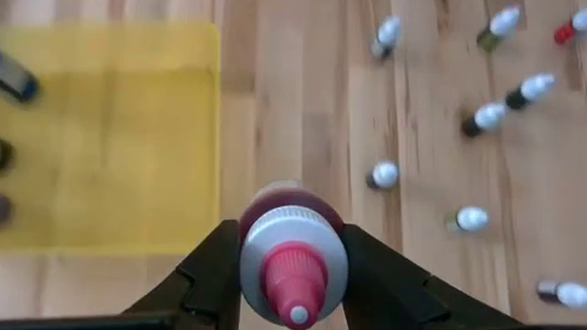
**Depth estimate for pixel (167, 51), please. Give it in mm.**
Approximately 374 millimetres

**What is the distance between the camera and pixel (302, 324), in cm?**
Approximately 7.4 centimetres

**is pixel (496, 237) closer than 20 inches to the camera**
Yes

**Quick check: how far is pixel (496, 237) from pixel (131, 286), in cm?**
Approximately 31.7 centimetres

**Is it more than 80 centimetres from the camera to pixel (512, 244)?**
No

